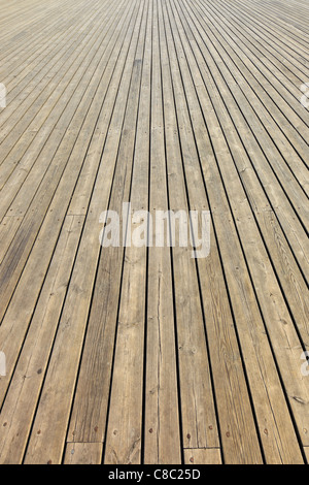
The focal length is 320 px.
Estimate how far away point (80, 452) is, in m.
1.140
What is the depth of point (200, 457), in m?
1.128
